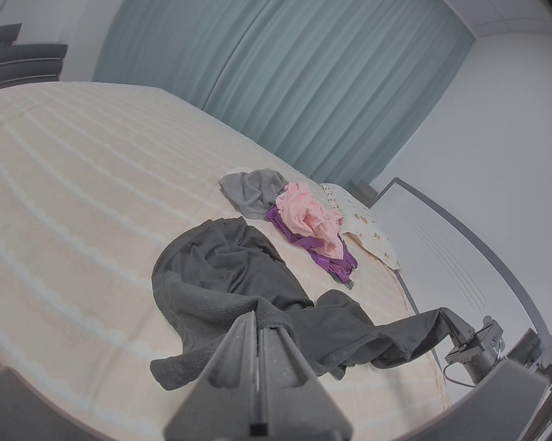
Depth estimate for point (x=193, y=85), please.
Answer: about 1.30 metres
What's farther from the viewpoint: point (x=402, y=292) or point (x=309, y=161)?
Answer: point (x=309, y=161)
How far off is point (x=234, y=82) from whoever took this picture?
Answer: about 1.29 metres
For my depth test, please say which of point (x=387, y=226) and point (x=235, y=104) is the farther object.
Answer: point (x=235, y=104)
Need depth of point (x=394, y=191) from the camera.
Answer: about 1.25 metres
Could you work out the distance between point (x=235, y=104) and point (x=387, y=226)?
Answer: about 1.54 metres
